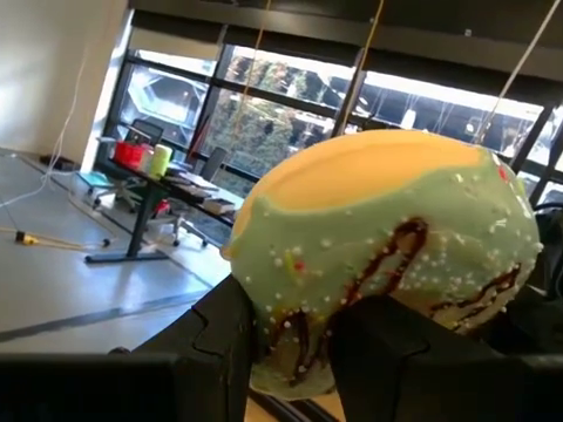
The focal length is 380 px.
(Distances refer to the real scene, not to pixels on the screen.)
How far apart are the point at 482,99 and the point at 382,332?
12.994 feet

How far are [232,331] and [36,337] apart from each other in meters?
2.472

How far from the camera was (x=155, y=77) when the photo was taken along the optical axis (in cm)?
486.4

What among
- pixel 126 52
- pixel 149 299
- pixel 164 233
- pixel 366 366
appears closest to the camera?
pixel 366 366

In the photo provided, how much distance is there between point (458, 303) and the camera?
0.089 meters

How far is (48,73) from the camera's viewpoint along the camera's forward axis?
4438 millimetres

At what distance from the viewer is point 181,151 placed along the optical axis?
4698 mm

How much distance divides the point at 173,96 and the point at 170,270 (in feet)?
7.713

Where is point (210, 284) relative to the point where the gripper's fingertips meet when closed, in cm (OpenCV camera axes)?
(-69.4, 68.8, 351.6)

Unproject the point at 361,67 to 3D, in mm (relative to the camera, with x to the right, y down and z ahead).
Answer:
(794, -1437, 3861)

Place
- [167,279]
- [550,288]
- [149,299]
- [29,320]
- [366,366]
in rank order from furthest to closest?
[167,279], [149,299], [29,320], [550,288], [366,366]

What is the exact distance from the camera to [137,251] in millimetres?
3535

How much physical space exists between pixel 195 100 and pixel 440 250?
4.889 metres

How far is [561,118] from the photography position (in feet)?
10.721

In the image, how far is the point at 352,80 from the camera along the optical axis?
3.908 m

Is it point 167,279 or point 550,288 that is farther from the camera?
point 167,279

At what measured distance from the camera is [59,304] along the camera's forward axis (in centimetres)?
237.1

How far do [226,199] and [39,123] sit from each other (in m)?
3.369

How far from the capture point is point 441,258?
83mm

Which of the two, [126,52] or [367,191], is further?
[126,52]

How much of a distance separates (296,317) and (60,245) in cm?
361.2

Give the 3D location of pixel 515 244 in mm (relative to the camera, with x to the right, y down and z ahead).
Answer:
(52, 8, 88)

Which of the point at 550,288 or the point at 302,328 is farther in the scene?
the point at 550,288

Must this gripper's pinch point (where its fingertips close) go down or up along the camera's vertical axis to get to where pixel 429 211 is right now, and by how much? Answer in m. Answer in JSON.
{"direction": "up", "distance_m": 0.020}

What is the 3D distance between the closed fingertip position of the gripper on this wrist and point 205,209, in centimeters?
240.4

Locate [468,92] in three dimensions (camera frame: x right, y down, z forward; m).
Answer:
(1.671, -1.069, 3.518)

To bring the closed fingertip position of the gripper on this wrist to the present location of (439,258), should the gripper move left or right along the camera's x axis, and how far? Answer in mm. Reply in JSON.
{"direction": "right", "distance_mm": 31}
